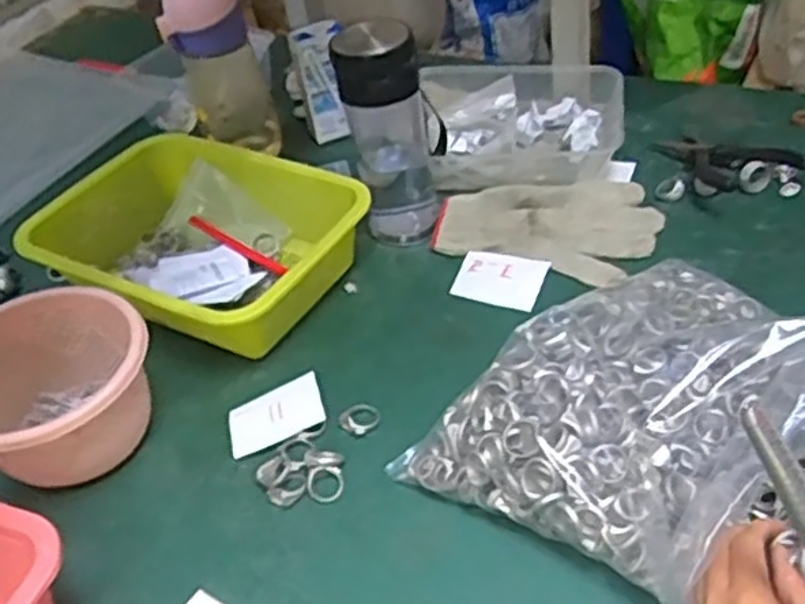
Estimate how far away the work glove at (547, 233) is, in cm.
75.3
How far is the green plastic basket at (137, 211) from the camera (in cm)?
72.1
